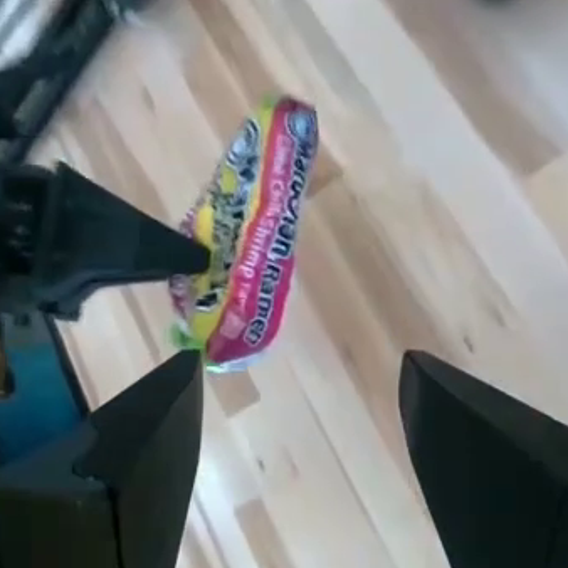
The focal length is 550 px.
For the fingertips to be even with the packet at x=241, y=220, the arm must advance 15 cm.
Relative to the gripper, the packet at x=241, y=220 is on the left.
